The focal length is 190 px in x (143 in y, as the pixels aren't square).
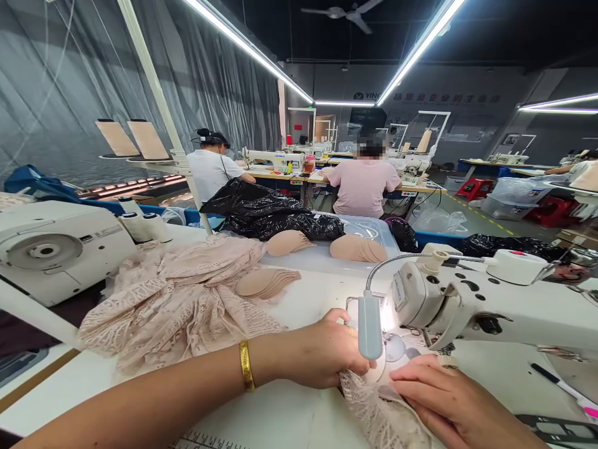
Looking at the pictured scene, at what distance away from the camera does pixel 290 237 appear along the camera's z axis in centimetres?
53.6

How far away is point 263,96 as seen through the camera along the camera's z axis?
4071mm

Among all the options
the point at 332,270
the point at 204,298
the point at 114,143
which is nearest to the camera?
the point at 204,298

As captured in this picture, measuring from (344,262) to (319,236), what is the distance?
0.121 meters

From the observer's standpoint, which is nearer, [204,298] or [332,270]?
[204,298]

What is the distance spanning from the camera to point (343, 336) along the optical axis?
0.251 meters

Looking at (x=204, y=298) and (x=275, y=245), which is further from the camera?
(x=275, y=245)

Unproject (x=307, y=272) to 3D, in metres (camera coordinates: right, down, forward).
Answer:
(0.023, 0.158, 0.477)

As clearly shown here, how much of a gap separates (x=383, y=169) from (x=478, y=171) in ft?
15.212

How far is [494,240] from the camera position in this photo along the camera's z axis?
0.551m

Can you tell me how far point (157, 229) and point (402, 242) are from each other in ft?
2.433

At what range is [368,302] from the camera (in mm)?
240

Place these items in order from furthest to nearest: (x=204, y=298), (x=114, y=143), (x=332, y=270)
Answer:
(x=114, y=143) → (x=332, y=270) → (x=204, y=298)

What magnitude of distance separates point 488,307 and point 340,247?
352 mm

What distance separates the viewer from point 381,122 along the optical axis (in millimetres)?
4642

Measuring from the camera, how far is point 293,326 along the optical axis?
1.125 feet

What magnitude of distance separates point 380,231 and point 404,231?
0.080 m

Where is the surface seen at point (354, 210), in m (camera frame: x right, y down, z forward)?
(0.366, -0.124, 1.236)

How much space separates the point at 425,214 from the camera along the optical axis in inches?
63.10

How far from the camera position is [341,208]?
1.293 metres

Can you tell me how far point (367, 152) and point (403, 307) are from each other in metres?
1.399

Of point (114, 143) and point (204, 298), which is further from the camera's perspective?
point (114, 143)

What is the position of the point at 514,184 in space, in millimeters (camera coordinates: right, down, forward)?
(2688, -668, 2169)
